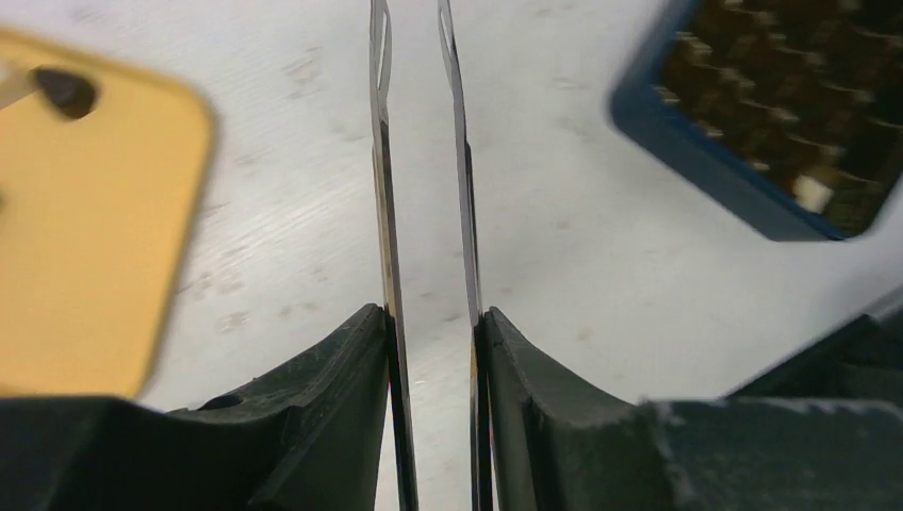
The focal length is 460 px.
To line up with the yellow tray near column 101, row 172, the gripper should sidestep left.
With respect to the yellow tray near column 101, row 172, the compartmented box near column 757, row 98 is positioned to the right in the frame.
